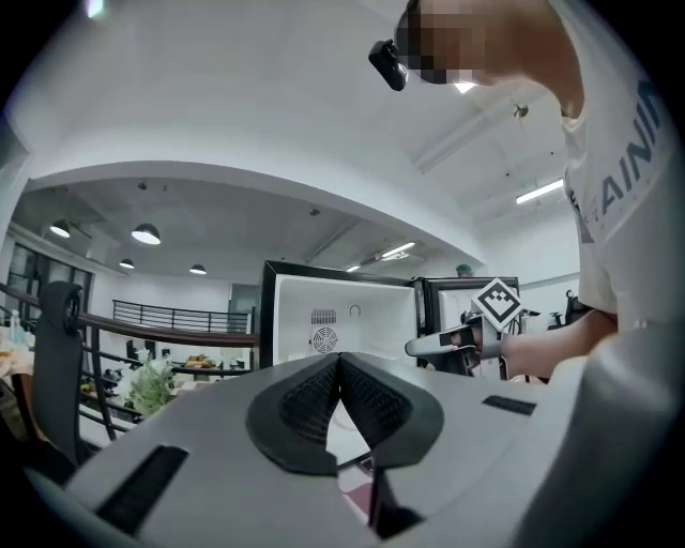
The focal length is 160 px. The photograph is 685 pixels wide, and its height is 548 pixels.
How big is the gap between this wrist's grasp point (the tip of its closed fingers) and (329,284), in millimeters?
203

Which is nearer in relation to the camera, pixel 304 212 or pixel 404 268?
pixel 304 212

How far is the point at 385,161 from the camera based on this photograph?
1.850 m

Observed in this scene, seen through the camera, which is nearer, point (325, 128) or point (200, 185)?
point (325, 128)

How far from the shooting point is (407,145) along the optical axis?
2.018 m

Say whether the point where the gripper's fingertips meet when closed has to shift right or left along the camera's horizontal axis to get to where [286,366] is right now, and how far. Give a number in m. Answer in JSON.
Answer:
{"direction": "left", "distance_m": 0.039}

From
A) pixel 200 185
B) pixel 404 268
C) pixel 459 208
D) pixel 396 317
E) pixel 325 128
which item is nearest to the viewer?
pixel 396 317

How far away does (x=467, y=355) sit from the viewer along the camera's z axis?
188 mm

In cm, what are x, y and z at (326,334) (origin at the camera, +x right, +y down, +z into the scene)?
(-4.0, 18.7, 49.4)

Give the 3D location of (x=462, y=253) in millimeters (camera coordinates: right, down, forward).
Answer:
(2289, -417, 2567)

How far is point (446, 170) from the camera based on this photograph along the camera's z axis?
2201 millimetres

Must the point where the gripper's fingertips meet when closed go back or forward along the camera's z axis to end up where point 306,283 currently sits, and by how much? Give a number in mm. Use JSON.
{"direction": "forward", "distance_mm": 185}

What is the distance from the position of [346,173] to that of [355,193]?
233mm

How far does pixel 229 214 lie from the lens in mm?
2583

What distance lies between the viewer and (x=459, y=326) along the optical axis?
0.650 feet

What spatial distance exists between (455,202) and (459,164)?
3.369 ft

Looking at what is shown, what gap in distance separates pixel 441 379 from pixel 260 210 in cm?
316.3

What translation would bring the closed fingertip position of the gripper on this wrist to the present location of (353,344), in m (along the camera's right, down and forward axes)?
(0.042, 0.189, 0.433)

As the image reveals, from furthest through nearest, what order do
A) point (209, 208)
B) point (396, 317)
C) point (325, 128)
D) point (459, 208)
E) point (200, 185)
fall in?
point (459, 208), point (209, 208), point (200, 185), point (325, 128), point (396, 317)

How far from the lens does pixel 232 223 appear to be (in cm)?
282.3

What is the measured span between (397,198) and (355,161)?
0.644 meters

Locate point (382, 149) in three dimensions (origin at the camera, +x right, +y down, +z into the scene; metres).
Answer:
(0.598, -1.760, 1.877)

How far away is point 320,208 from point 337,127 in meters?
1.349

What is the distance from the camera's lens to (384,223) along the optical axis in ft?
5.543

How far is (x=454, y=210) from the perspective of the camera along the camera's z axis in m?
2.699

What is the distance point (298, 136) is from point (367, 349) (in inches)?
71.03

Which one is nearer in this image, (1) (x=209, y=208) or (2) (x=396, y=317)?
(2) (x=396, y=317)
